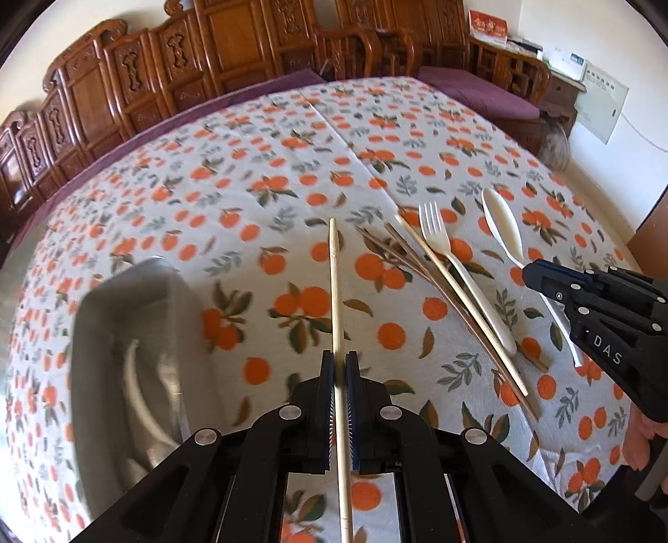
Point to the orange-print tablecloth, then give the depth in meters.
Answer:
(261, 167), 0.323 meters

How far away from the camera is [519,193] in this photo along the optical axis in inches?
10.84

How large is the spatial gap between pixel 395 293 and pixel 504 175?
0.814ft

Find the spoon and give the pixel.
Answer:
(503, 227)

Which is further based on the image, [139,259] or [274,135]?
[274,135]

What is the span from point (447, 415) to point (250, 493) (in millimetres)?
152

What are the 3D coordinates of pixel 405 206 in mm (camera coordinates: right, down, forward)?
(71, -66, 263)

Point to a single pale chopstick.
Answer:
(336, 301)

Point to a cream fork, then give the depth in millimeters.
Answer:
(456,265), 211 millimeters

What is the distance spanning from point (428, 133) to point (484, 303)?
288mm

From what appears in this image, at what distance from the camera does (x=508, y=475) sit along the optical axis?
0.044 metres

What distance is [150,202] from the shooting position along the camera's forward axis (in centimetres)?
31.7

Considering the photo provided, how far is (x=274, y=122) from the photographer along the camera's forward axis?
0.405 m

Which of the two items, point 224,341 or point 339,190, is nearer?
point 224,341

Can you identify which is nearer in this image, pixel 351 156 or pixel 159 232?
pixel 159 232

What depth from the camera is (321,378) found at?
3.85 inches

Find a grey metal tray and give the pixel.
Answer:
(101, 327)

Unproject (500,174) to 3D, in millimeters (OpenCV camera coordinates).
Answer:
(219, -134, 297)

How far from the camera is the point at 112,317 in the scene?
0.648ft

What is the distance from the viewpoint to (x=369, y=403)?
0.276 feet

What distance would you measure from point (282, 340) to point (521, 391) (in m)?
0.181

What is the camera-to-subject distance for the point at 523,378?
0.520 feet
